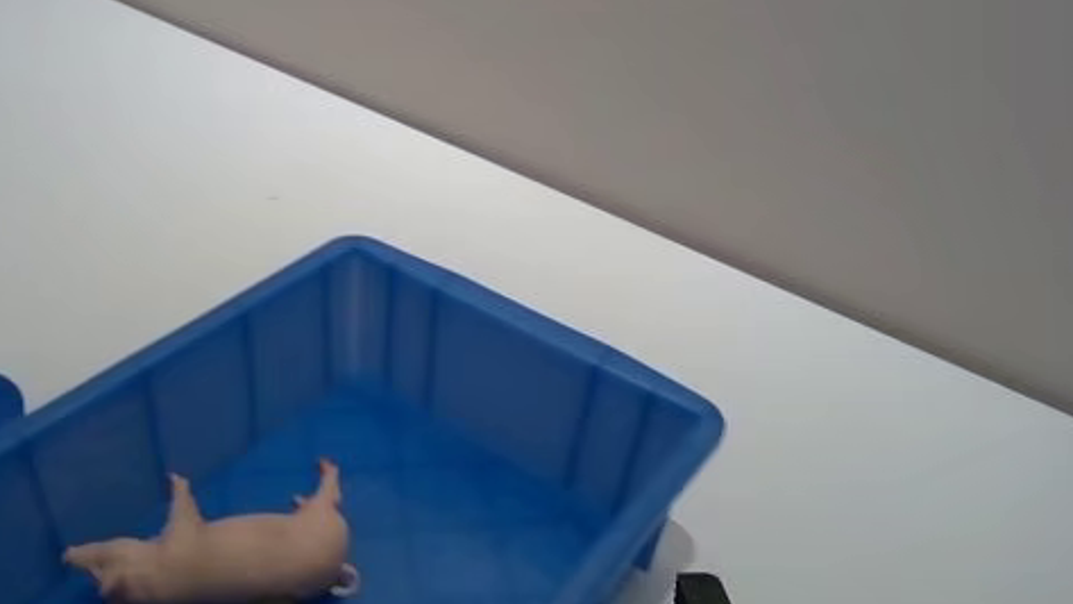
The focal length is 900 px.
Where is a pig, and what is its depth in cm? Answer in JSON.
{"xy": [234, 561], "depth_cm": 29.8}
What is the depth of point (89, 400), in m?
0.289
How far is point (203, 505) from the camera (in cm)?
34.7
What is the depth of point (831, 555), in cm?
36.4
